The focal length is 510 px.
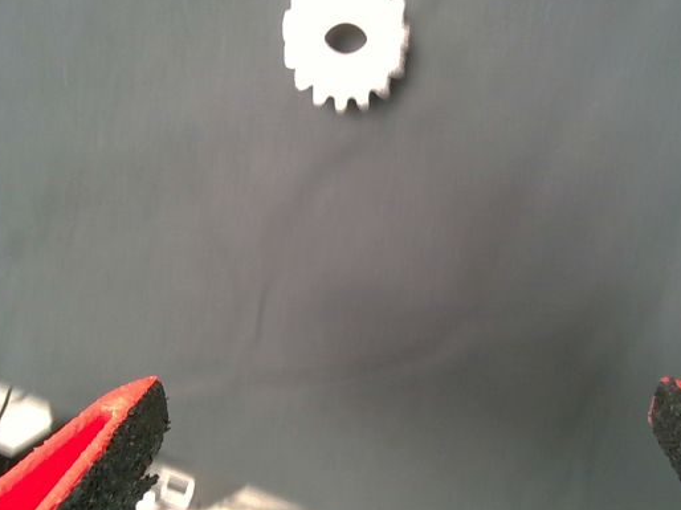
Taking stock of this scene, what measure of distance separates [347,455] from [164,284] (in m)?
0.116

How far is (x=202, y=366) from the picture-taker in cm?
23.5

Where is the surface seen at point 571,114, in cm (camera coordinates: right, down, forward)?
(8.6, -5.2, 18.8)

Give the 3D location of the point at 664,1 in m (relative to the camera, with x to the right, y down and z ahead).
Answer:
(0.113, -0.089, 0.175)

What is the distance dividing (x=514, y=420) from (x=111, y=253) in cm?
19.3

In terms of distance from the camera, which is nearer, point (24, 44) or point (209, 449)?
point (24, 44)

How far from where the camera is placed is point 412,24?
0.187 metres

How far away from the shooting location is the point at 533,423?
224 mm

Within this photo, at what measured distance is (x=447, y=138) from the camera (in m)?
0.196

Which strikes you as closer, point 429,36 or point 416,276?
point 429,36

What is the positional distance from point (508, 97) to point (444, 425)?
0.144m

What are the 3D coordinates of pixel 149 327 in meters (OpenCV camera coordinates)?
(-0.086, 0.033, 0.233)

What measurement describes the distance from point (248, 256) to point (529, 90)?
128mm

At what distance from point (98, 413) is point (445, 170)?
0.153 metres

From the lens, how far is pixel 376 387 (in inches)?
9.00

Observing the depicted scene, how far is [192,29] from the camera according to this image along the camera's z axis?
195mm

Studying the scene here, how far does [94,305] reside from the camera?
0.232 m

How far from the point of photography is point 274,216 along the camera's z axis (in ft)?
0.697

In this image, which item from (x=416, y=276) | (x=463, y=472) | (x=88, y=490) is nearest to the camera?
(x=88, y=490)

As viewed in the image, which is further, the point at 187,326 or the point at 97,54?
the point at 187,326

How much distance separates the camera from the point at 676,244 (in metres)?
0.196

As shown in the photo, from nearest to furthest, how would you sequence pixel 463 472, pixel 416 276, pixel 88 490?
1. pixel 88 490
2. pixel 416 276
3. pixel 463 472

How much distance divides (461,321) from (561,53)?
0.360ft
